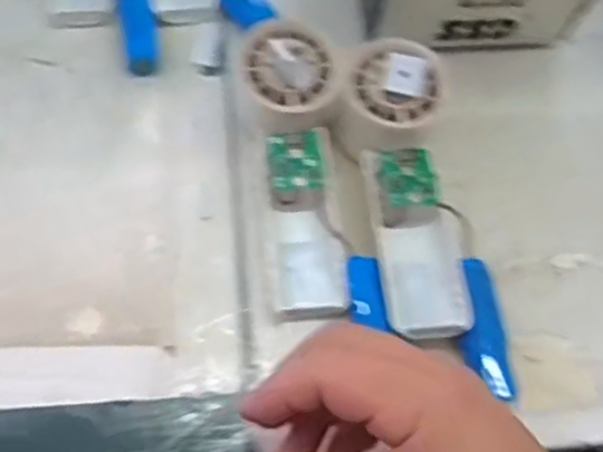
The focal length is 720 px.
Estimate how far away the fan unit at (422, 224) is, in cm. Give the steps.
Endpoints: (405, 40), (500, 399)
True size ≈ 19.5 cm
Size in pixels = √((500 - 405)² + (399 - 40)²) = 371 px
Distance from the camera = focal length × true size / size in pixels = 720 × 19.5 / 371 = 37.8 cm
